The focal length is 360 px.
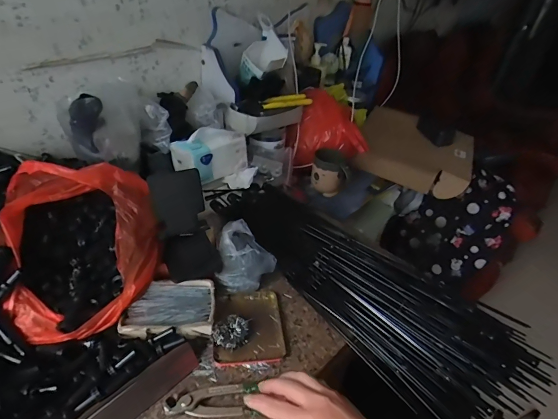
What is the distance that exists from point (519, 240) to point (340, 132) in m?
0.800

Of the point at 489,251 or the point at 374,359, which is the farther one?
the point at 489,251

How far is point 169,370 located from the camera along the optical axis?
470 millimetres

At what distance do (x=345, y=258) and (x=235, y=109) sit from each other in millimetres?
442

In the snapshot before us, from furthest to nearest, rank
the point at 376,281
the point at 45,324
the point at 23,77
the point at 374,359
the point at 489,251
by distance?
the point at 489,251, the point at 23,77, the point at 376,281, the point at 374,359, the point at 45,324

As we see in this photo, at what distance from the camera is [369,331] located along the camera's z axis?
1.745 feet

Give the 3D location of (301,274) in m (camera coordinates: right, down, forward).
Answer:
(0.038, 0.108, 0.597)

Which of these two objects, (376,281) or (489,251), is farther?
(489,251)

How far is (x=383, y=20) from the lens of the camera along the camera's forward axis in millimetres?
1156

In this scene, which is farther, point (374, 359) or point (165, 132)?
point (165, 132)

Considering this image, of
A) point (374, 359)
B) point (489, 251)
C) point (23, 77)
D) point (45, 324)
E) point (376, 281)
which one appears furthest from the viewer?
point (489, 251)

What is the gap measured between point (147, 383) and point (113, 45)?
63.0 cm

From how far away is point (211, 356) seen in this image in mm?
497

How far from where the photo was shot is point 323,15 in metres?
1.123

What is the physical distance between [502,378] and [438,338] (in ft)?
0.284

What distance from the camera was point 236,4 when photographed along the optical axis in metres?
0.883

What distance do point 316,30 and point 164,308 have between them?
38.91 inches

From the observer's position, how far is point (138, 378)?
451mm

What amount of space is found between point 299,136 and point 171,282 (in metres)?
0.543

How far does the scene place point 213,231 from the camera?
2.106 ft

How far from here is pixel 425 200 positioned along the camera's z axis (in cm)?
127.9

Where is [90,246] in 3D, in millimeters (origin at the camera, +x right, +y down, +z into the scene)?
(-284, 56, 544)

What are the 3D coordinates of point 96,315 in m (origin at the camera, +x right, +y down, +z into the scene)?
(-0.237, 0.139, 0.468)
